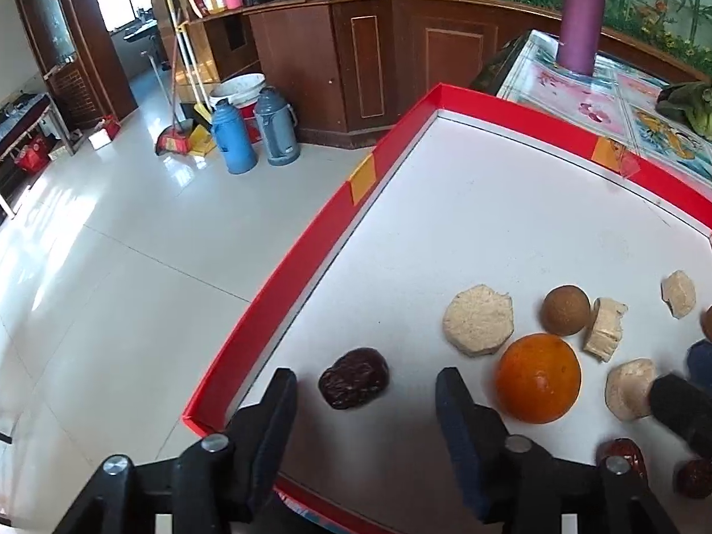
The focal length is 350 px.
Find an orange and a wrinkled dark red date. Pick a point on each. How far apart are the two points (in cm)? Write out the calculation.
Orange: at (537, 375), depth ~ 10.1 cm
Wrinkled dark red date: at (357, 377), depth ~ 12.0 cm
Gap across the image ~ 5.9 cm
Depth gap = 12.0 - 10.1 = 1.9 cm
Distance = sqrt(gap across the image**2 + depth gap**2) = sqrt(5.9**2 + 1.9**2) = 6.2 cm
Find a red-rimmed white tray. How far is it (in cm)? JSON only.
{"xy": [480, 190], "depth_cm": 19.1}
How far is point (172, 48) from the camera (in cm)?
138.5
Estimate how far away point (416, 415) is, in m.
0.123
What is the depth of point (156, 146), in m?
1.745
